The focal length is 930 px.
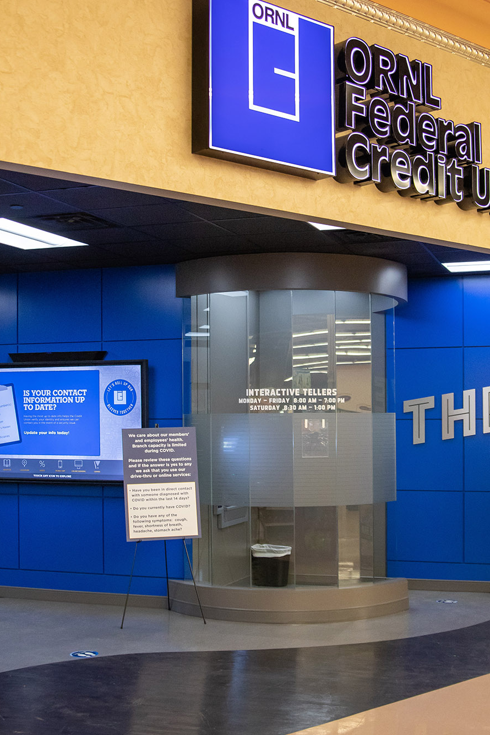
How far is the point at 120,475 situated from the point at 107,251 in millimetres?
2107

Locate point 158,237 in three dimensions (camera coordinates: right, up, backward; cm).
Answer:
(-69, 104, -738)

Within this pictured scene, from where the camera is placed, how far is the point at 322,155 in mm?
4859

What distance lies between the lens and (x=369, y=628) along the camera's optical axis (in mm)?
7682

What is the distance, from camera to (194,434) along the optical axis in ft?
25.9

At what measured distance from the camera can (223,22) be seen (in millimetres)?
4425

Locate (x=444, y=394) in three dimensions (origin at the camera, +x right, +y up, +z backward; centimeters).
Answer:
(205, -27, -957)

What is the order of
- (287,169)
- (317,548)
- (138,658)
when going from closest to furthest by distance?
(287,169) → (138,658) → (317,548)

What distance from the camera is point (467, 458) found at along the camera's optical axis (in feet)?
31.1

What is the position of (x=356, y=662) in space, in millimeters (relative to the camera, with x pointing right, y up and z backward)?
(769, -2023, -6551)

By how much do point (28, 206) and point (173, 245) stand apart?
1595 millimetres

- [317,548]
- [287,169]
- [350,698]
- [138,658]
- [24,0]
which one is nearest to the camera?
[24,0]

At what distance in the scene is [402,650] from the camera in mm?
6899

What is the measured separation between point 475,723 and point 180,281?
4.57 metres

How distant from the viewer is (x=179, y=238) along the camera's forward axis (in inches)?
292

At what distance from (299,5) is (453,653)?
459cm

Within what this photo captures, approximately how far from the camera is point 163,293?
879 cm

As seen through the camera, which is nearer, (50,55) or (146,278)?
(50,55)

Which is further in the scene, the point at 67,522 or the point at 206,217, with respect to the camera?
the point at 67,522

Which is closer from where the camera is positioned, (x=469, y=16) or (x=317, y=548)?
(x=469, y=16)

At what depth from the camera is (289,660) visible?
662 centimetres

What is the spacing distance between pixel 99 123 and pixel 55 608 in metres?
5.79

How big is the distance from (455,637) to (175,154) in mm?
4705
